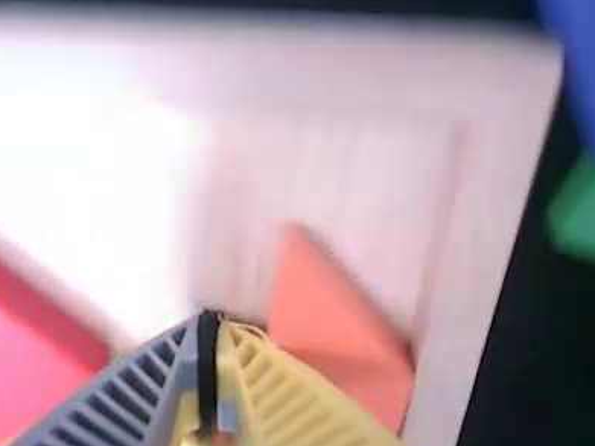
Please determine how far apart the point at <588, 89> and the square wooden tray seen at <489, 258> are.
about 1.2 inches
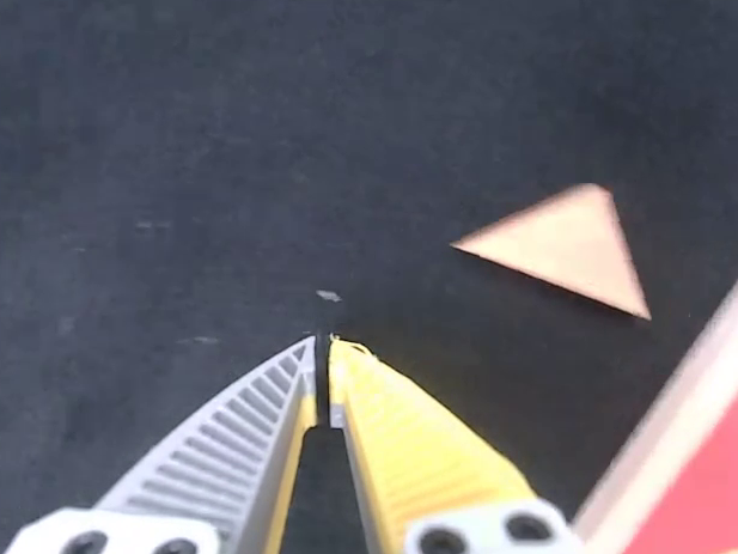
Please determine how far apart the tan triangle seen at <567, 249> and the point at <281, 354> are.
about 2.8 inches
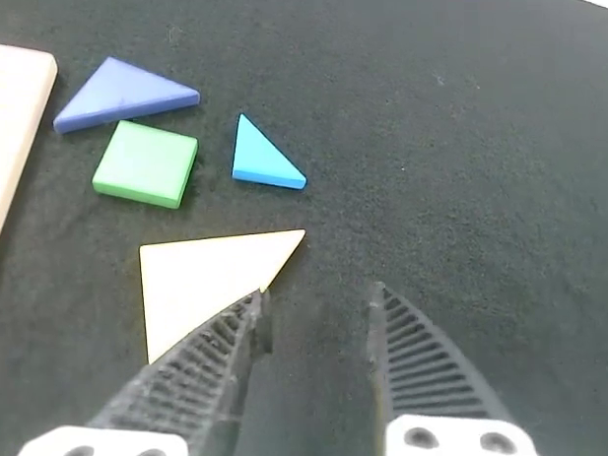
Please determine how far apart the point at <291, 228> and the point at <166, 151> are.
about 2.6 inches
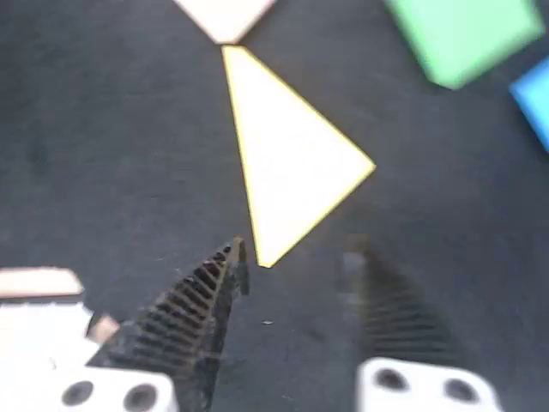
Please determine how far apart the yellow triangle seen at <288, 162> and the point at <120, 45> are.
about 3.2 inches
